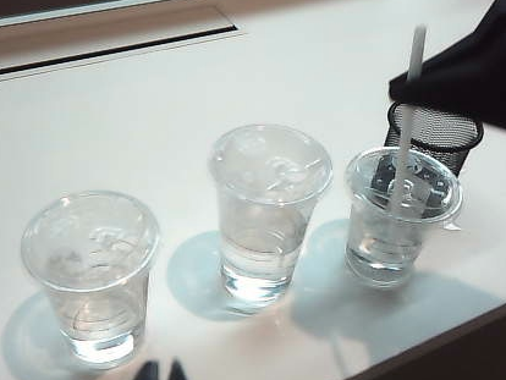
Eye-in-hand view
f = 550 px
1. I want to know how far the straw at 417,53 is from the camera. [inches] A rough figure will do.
14
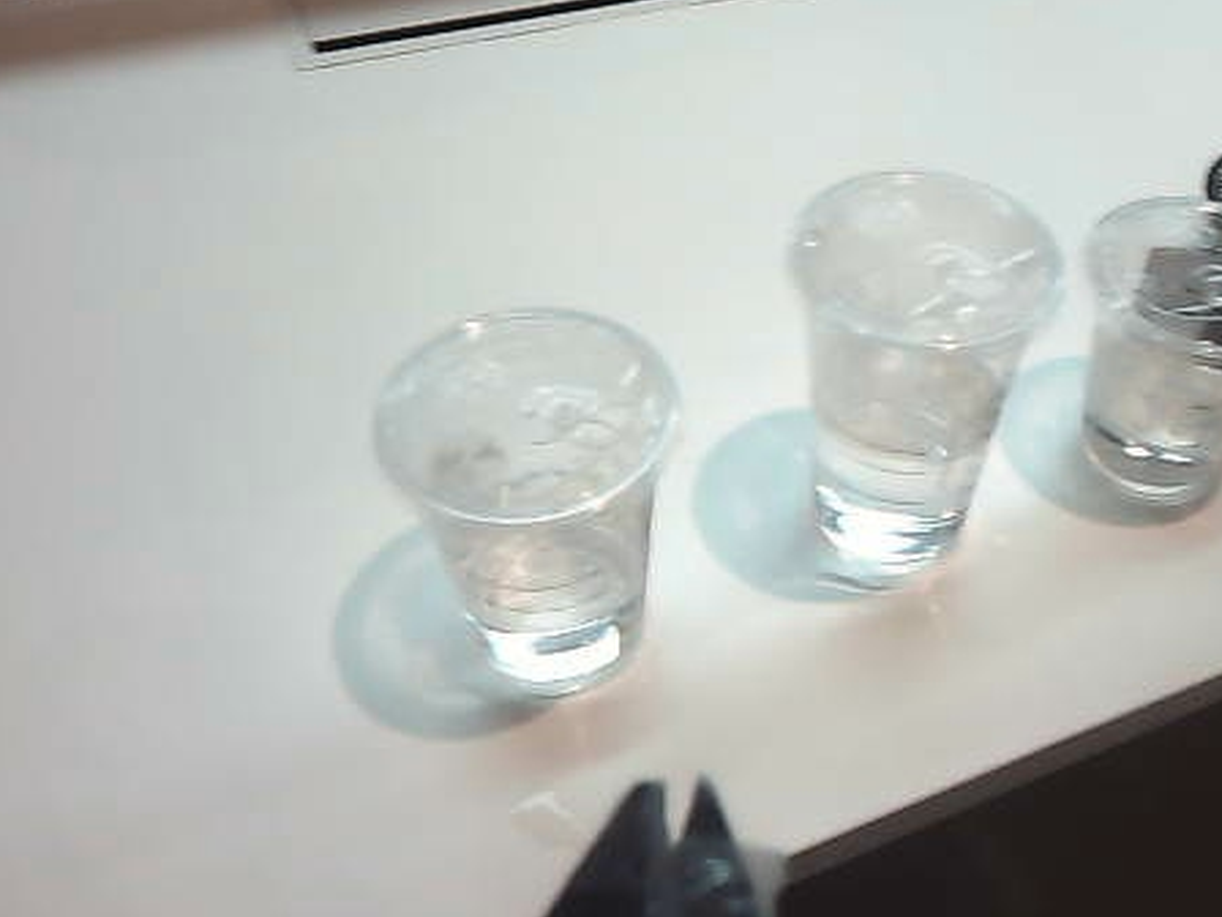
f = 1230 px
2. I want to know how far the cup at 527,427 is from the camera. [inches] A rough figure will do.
16
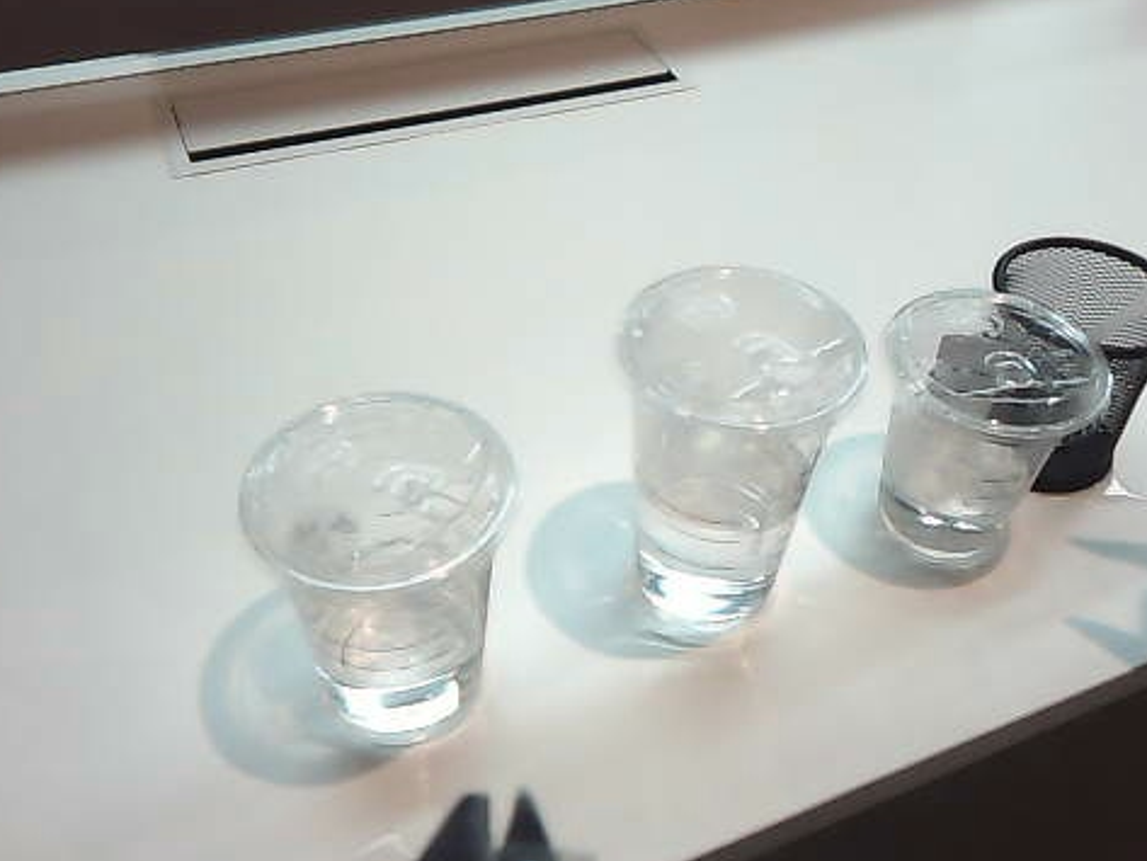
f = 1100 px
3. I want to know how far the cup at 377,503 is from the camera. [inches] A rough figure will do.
15
